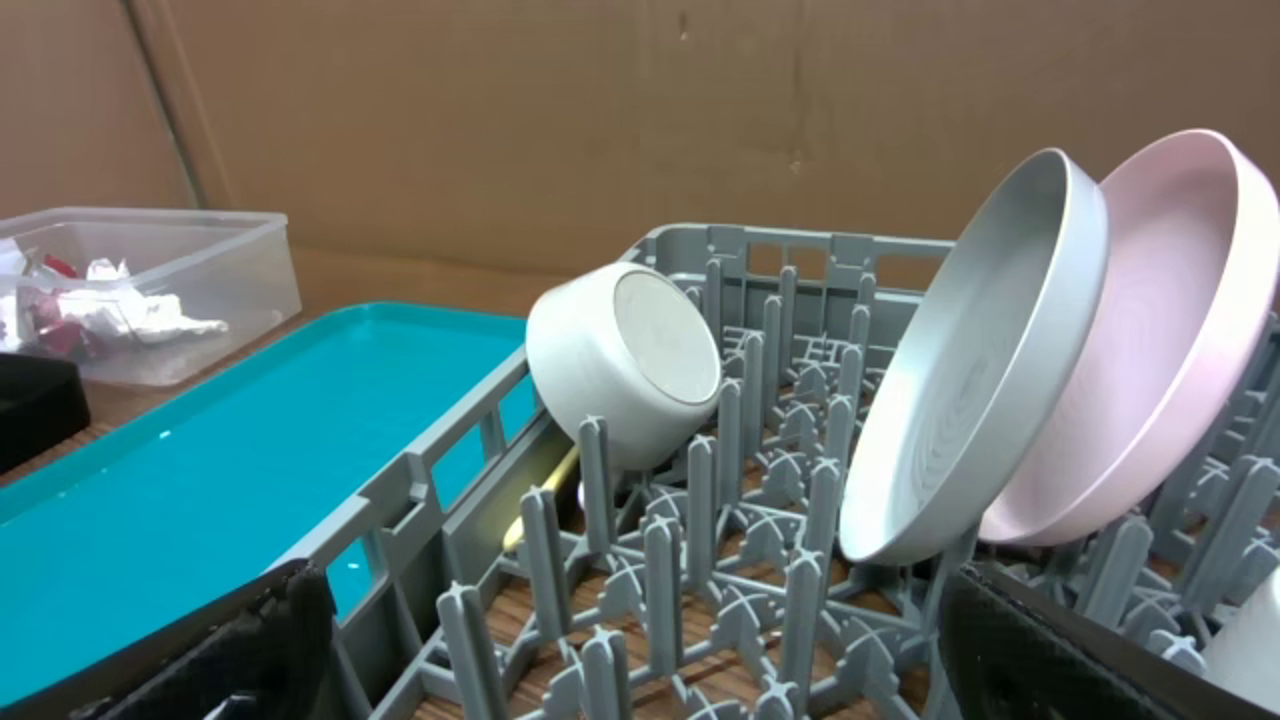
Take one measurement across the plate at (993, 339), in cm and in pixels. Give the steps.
True size ≈ 14.7 cm
Edges: (879, 560), (1082, 172)
Size in the image = sqrt((1082 - 879)^2 + (560 - 172)^2) = 438 px
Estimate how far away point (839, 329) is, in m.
0.502
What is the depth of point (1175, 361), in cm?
22.5
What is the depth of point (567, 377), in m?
0.318
